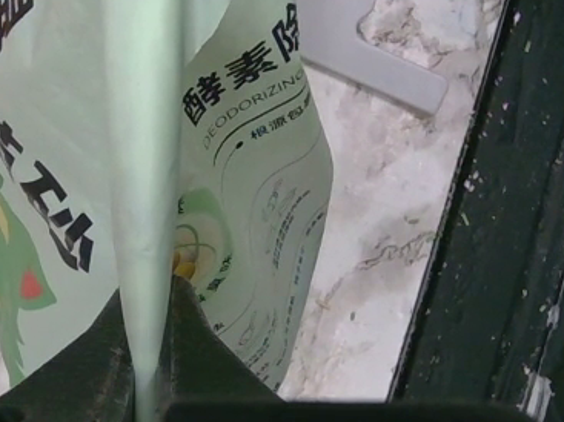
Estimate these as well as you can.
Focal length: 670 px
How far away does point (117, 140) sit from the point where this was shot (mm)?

approximately 102 mm

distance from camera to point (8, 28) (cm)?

approximately 14.5 cm

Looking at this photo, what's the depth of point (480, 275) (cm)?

approximately 35.8 cm

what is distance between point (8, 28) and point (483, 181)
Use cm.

approximately 27.4 cm

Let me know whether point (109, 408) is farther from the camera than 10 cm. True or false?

false

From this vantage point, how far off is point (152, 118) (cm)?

approximately 10.0 cm

